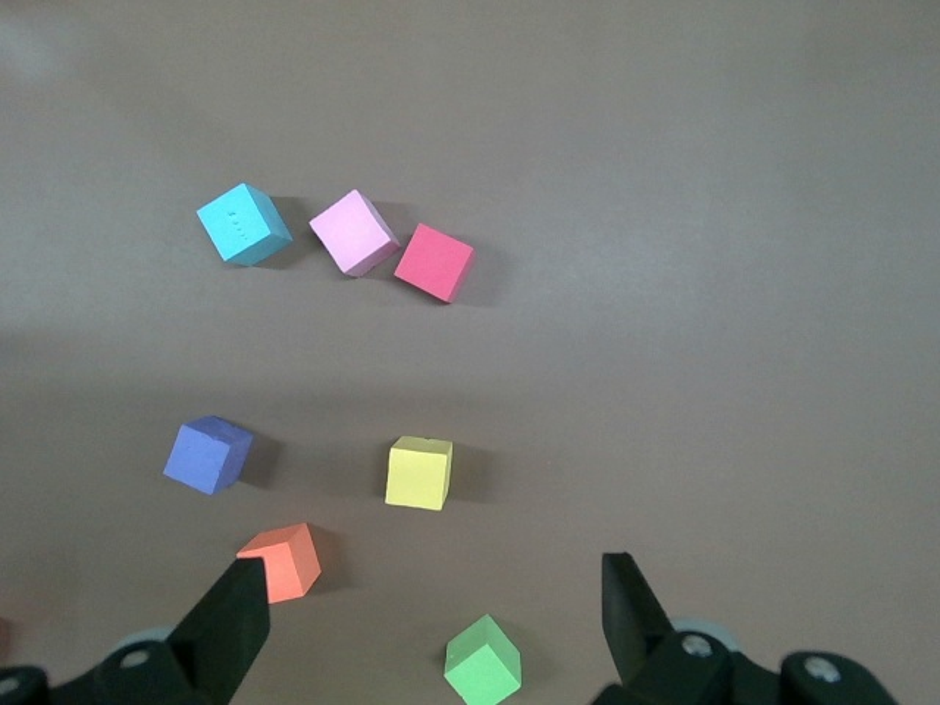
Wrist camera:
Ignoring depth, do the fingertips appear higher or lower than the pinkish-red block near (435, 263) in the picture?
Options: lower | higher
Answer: lower
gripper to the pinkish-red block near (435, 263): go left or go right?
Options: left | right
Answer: left
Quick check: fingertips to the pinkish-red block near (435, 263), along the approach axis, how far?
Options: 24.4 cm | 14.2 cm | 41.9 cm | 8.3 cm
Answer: 41.9 cm
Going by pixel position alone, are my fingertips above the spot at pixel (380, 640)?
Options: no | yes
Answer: yes
